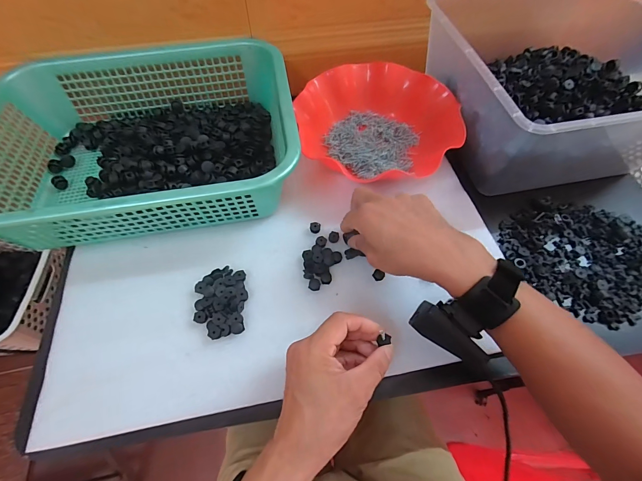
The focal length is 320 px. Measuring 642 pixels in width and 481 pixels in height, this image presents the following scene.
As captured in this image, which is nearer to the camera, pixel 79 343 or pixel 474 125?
pixel 79 343

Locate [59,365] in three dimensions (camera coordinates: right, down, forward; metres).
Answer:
(-0.271, 0.130, 0.333)

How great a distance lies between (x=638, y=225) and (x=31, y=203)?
0.81 m

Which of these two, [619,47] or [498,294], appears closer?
[498,294]

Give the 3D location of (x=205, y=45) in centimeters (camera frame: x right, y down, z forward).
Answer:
(-17.3, -29.1, 48.0)

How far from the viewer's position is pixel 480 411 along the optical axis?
0.98m

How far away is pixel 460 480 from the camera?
430mm

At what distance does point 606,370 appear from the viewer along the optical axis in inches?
9.49

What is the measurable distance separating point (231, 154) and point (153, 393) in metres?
0.31

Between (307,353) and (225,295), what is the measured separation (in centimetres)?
13.9

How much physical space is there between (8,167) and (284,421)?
18.43 inches

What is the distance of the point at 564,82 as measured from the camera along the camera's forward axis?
18.29 inches

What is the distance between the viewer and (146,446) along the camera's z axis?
0.86m

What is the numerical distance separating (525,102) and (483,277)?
1.077 ft

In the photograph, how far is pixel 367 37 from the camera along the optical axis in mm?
511

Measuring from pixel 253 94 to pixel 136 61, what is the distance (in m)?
0.17

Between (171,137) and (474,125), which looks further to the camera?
(171,137)

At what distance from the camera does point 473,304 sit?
0.28m

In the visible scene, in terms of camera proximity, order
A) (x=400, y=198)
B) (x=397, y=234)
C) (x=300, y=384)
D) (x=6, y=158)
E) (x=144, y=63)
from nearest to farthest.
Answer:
(x=300, y=384), (x=397, y=234), (x=400, y=198), (x=6, y=158), (x=144, y=63)

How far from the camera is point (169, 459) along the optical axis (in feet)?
2.89

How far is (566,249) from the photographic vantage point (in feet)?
1.34

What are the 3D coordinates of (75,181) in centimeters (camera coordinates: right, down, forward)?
(-35.0, -8.5, 45.9)

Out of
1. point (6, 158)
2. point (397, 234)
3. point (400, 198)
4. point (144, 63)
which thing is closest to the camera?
point (397, 234)
